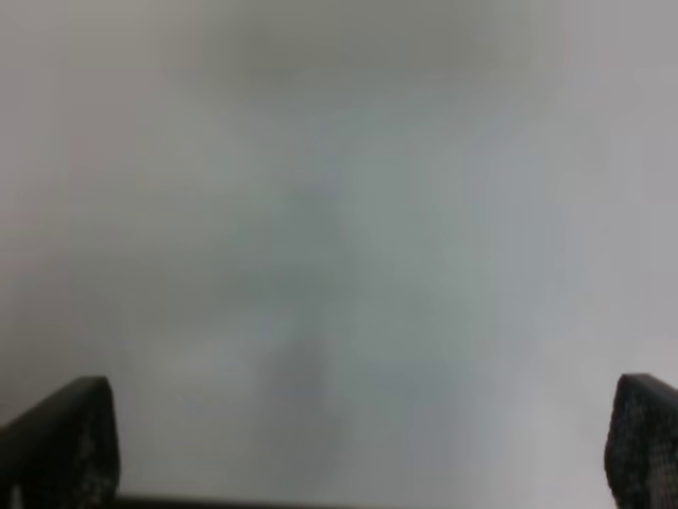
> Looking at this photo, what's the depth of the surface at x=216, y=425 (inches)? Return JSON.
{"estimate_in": 12.1}
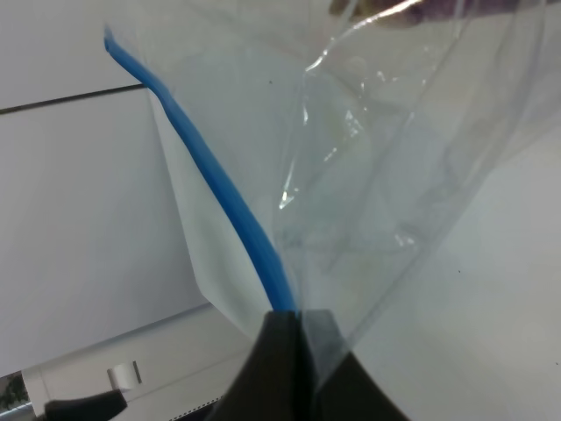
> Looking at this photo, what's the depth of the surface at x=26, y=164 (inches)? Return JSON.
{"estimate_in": 24.0}
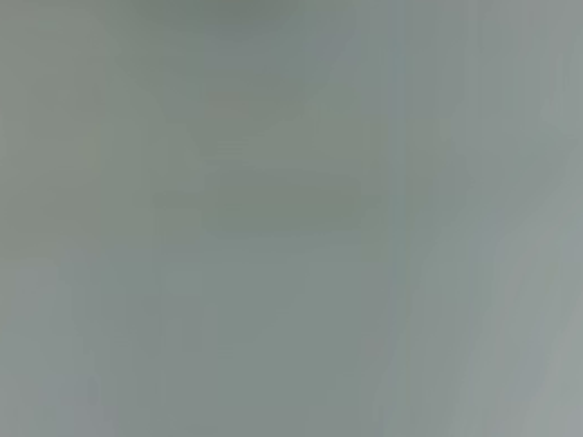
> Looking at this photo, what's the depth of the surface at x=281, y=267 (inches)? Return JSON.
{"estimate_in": 11.2}
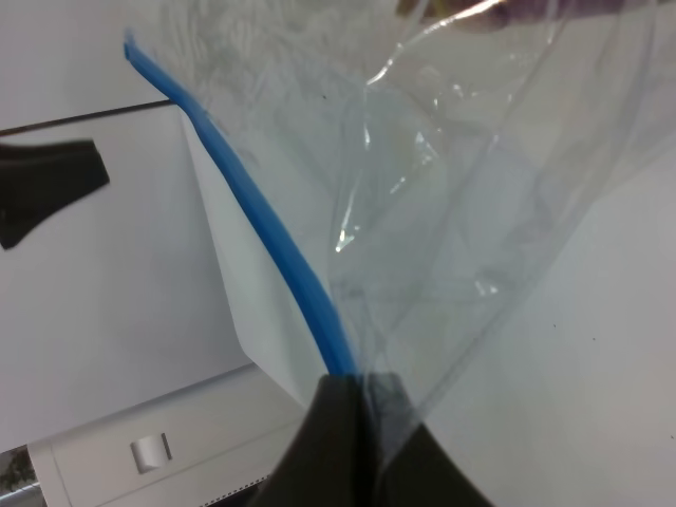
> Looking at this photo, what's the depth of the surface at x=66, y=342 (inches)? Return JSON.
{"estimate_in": 25.8}
